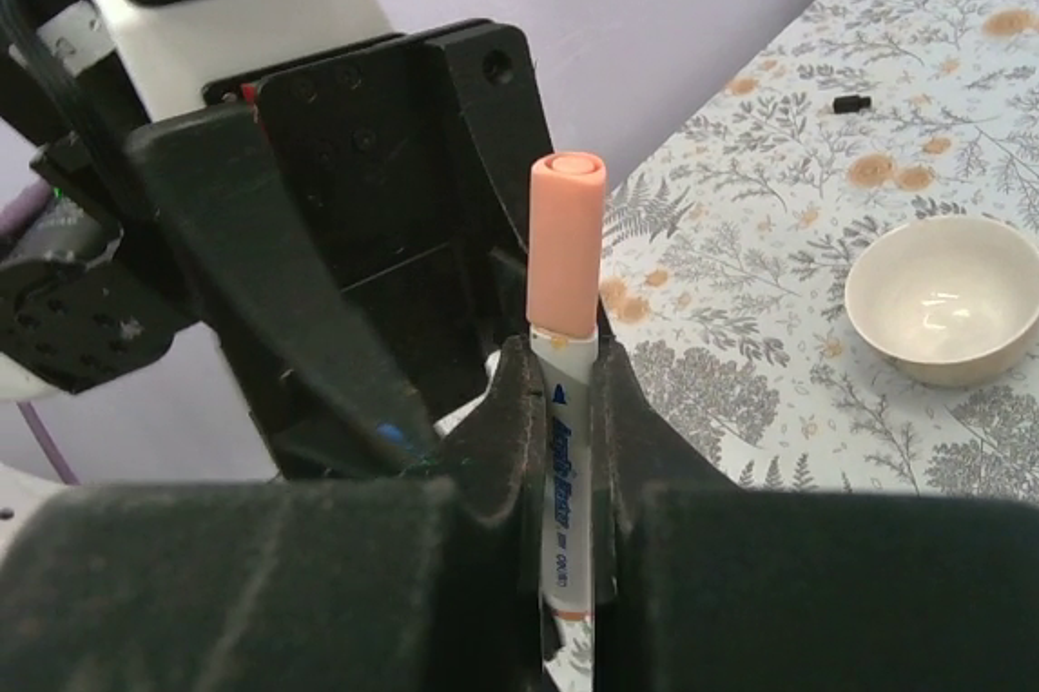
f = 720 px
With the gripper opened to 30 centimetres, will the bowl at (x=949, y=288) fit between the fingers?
yes

